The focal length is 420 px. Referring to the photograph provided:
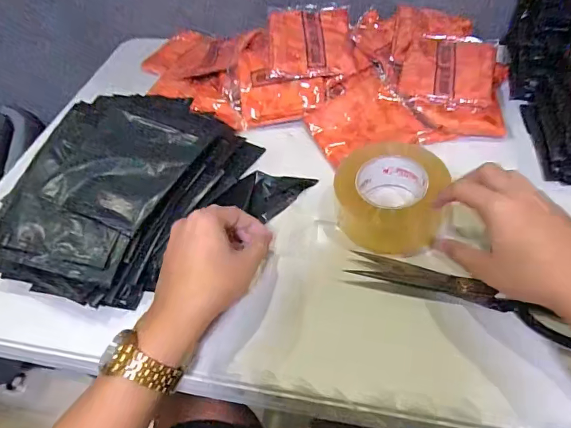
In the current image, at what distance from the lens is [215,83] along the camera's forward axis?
66.4 centimetres

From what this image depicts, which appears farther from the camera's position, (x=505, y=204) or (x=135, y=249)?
(x=135, y=249)

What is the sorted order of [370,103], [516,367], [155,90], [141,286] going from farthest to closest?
[155,90] > [370,103] > [141,286] > [516,367]

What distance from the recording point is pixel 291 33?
2.003ft

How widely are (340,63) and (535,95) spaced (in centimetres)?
27.0

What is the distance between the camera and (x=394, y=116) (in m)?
0.55

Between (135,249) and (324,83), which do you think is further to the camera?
(324,83)

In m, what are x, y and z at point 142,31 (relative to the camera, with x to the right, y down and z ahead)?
(-0.345, -0.442, 1.042)

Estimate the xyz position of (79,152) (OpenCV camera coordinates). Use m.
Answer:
(-0.235, -0.071, 0.498)

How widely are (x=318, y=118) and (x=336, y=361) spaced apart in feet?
1.10

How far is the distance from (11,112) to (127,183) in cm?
77.4

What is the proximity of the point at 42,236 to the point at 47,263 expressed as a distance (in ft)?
0.09

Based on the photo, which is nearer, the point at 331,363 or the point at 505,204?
the point at 505,204

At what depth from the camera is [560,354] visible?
354 mm

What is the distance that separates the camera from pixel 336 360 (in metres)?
0.39

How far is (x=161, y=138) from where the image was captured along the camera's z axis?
488 mm

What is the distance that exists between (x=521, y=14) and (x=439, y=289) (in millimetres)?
464

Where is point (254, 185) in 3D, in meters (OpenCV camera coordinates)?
(-0.038, -0.035, 0.529)

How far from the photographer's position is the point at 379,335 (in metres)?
0.39

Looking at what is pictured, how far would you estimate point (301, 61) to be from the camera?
601 millimetres

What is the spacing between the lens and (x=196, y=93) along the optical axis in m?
0.66

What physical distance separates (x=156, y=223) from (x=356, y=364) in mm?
247

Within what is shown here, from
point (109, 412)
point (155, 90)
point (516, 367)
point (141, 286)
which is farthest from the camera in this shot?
point (155, 90)
